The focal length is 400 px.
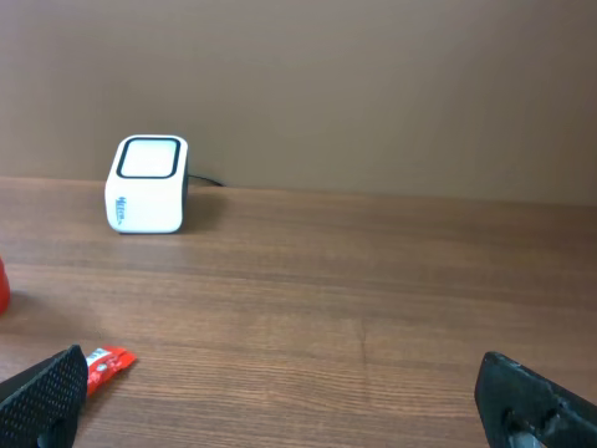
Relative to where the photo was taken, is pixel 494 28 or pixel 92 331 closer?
pixel 92 331

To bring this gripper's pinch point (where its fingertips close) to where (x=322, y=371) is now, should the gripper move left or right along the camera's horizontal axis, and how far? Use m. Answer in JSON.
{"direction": "right", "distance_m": 0.023}

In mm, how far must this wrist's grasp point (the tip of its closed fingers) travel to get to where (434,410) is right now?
247

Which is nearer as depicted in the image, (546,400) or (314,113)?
(546,400)

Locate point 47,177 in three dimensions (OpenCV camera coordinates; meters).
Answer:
(-0.400, -0.074, 0.623)

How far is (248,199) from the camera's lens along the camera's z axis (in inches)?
23.11

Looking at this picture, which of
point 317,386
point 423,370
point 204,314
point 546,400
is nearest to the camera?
point 546,400

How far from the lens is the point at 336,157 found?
0.611 m

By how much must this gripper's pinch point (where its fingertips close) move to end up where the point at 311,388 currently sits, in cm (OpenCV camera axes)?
(1.4, 8.9, 20.8)

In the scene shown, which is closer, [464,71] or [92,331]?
[92,331]

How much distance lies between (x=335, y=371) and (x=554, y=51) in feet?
1.689

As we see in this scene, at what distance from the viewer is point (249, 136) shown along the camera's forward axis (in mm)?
595

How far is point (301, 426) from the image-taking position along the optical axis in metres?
0.275

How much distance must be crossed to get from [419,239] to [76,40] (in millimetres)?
528

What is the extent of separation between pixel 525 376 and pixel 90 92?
2.071ft

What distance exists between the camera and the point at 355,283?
0.426m

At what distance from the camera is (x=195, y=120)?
58.3 centimetres

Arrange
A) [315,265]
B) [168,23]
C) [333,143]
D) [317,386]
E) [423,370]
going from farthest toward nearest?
[333,143]
[168,23]
[315,265]
[423,370]
[317,386]

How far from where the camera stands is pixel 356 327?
0.366 meters

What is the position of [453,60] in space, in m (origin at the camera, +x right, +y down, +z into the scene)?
(0.207, -0.220, 0.547)

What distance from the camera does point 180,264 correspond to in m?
0.434

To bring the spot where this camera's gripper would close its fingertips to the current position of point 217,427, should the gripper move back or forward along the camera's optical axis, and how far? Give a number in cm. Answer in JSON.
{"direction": "forward", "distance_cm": 17.5}

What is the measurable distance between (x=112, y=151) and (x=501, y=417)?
0.632 meters

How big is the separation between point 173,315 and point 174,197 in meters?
0.161

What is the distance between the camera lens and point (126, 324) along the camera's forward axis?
13.69 inches

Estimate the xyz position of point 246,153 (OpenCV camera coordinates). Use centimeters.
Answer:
(-7.9, -10.6, 60.8)

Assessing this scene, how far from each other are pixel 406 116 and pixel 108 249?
43.3 centimetres
